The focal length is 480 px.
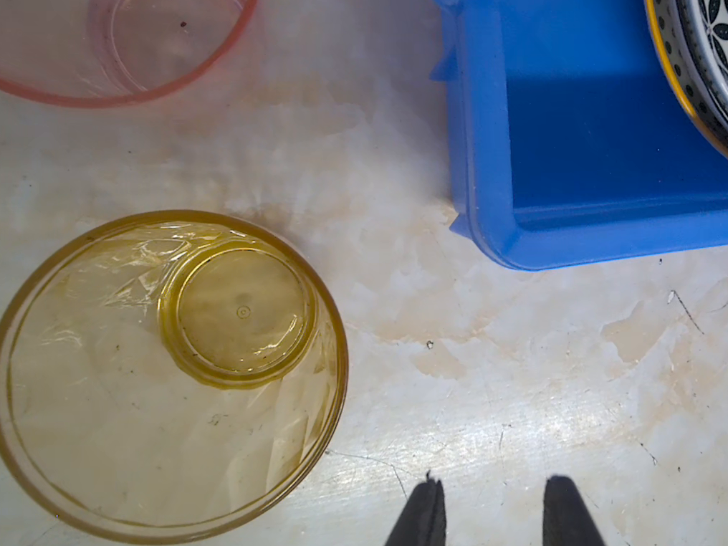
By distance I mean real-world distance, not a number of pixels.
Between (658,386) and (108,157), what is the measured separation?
291mm

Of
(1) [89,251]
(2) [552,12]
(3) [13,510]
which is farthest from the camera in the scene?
(3) [13,510]

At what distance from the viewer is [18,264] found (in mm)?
231

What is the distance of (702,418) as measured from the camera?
0.26 meters

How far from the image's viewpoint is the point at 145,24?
219 mm

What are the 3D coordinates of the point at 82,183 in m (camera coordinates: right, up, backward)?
(-0.107, 0.035, -0.228)

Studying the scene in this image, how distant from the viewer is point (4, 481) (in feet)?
0.79

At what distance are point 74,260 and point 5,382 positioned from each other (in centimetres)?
3.1

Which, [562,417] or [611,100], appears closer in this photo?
[611,100]

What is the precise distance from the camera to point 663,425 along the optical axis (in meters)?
0.26

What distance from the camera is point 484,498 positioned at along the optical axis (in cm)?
25.3

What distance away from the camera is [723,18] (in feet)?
0.65

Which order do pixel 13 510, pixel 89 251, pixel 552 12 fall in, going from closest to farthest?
pixel 89 251, pixel 552 12, pixel 13 510

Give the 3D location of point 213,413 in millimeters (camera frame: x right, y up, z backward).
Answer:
(-61, -57, -241)

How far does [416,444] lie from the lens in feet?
0.81

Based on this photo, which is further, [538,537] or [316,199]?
[538,537]

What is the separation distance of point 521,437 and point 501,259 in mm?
147

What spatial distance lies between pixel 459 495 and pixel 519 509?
0.04 meters

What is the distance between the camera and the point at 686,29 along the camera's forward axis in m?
0.17

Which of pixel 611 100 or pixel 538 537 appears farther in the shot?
pixel 538 537

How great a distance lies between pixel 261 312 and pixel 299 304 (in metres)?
0.02

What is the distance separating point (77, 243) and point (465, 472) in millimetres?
194

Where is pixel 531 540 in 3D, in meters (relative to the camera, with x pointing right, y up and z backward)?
(0.092, -0.137, -0.258)
